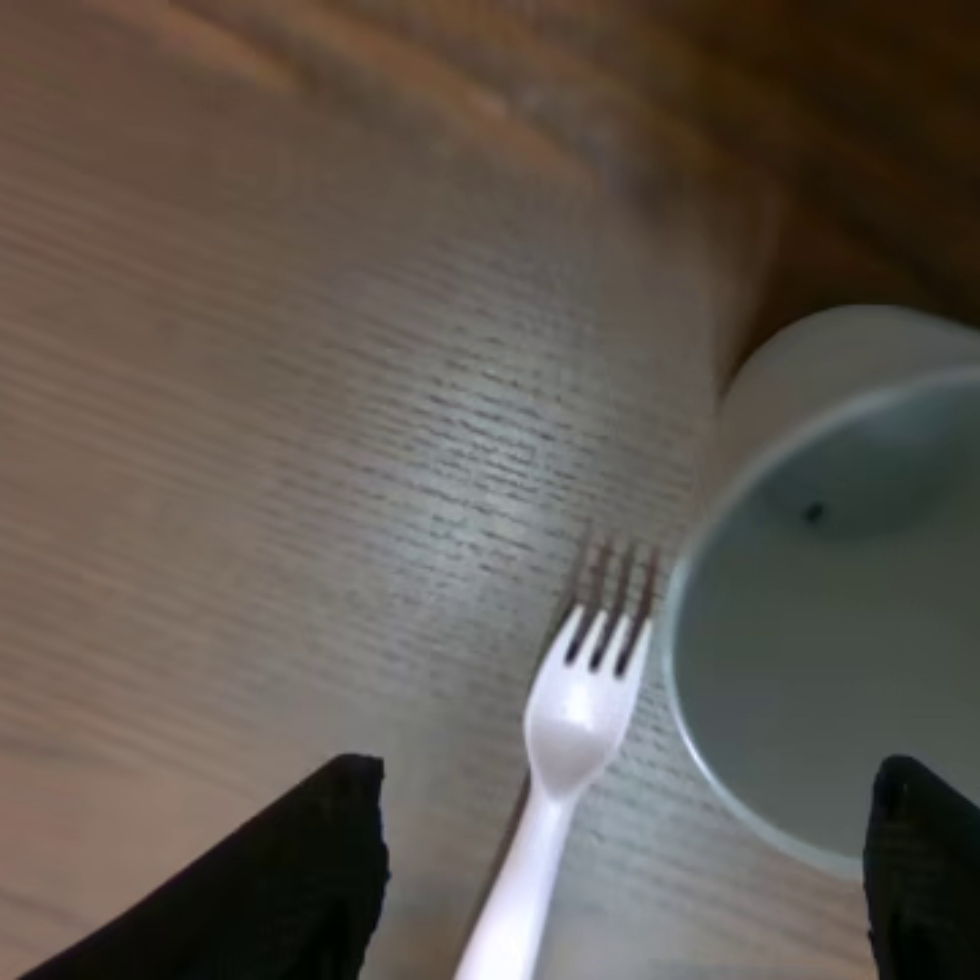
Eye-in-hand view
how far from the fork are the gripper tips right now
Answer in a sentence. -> It measures 11.6 cm.
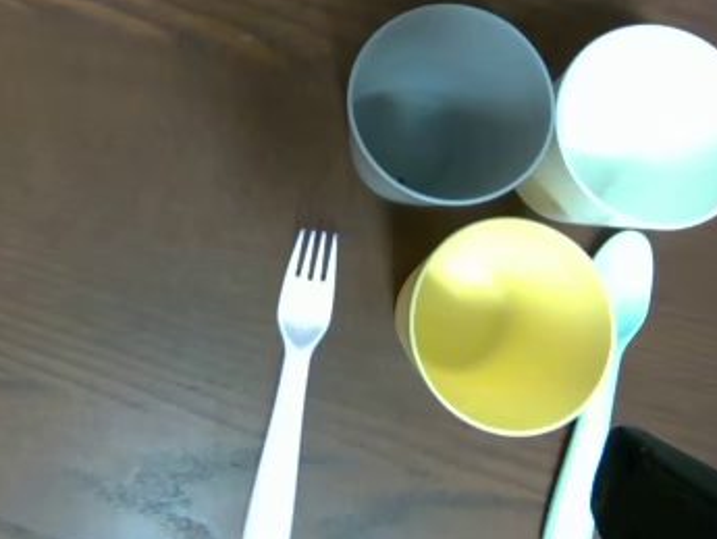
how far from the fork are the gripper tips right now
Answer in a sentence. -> It measures 23.0 cm.
